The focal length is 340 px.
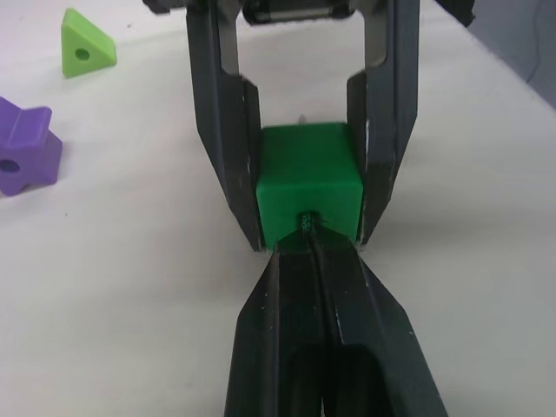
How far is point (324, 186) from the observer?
0.088 m

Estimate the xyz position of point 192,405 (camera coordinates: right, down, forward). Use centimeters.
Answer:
(-2.2, 5.0, 8.6)

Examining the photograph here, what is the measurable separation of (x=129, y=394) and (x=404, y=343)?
7.3cm

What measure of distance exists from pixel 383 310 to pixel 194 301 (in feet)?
0.200

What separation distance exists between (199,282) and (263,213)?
32mm

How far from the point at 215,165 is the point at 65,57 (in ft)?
0.580

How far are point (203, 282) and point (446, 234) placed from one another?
0.078 metres

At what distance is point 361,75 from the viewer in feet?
0.283

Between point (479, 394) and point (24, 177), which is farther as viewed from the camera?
point (24, 177)

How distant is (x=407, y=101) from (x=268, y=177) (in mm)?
41

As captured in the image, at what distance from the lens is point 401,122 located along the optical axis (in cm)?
8.6

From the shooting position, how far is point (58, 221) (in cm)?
13.5

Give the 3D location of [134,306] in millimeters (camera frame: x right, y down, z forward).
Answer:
(-45, 31, 106)

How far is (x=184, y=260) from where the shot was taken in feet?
0.372

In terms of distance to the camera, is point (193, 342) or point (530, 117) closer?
point (193, 342)

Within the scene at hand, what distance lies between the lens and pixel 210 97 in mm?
88

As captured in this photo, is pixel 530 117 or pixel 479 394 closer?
pixel 479 394

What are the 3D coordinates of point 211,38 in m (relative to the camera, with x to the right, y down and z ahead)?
(-0.017, -0.043, 0.087)

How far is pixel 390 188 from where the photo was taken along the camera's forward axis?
9.2 centimetres

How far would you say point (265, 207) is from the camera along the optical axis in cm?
9.4

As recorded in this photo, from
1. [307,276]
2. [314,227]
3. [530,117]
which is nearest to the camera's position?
[307,276]

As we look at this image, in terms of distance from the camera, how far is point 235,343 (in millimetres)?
62

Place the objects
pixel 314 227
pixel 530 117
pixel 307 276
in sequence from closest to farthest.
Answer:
pixel 307 276, pixel 314 227, pixel 530 117
